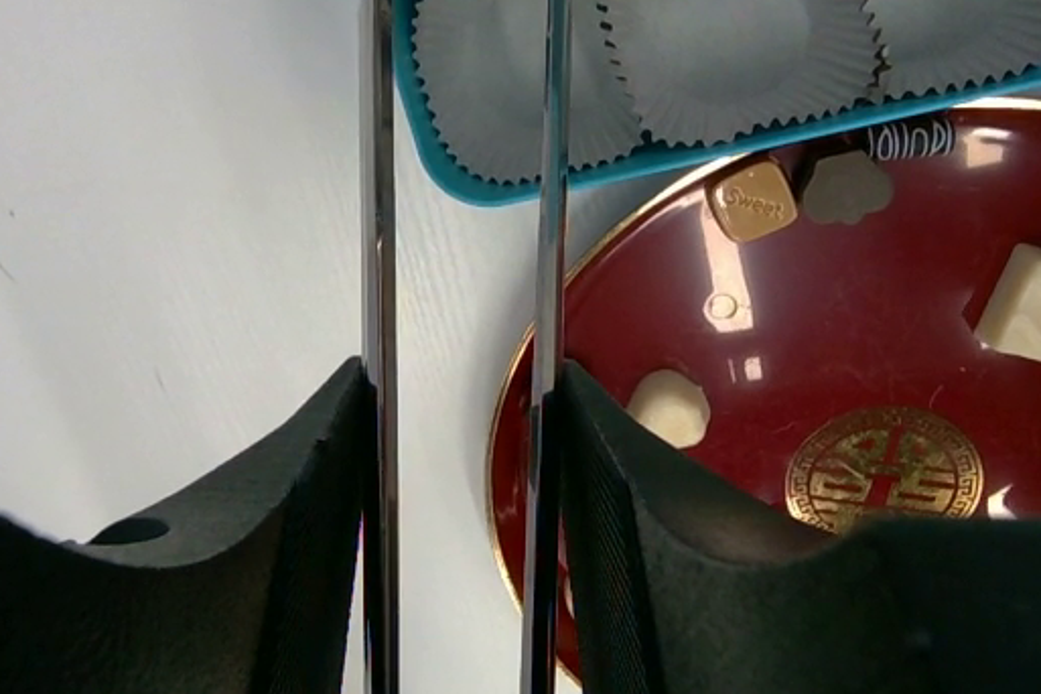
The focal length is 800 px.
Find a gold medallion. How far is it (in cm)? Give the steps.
Pixel: (879, 459)
Opposite edges: (787, 479), (976, 454)
Apparent size = √((976 - 787)² + (479 - 454)²) = 191 px
Physical size ≈ 6.8 cm
Depth = focal length · physical size / apparent size = 800 · 6.8 / 191 = 28.5 cm
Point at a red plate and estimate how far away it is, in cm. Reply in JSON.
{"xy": [845, 343], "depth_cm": 28.7}
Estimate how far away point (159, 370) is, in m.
0.355
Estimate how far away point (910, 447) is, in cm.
29.7
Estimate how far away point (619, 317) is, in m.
0.300
